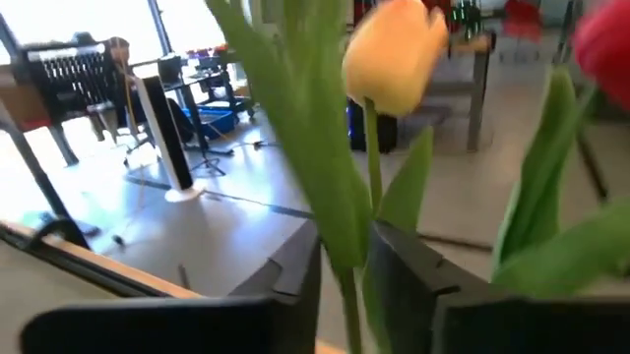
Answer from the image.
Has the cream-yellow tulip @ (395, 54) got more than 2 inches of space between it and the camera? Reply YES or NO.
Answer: YES.
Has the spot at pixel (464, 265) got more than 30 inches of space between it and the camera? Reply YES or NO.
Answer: YES.
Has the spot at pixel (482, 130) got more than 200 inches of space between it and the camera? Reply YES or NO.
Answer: NO.
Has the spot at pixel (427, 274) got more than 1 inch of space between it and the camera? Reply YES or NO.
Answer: YES.
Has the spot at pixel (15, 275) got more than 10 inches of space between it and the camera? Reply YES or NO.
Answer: YES.
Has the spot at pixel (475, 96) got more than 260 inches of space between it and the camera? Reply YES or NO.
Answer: NO.
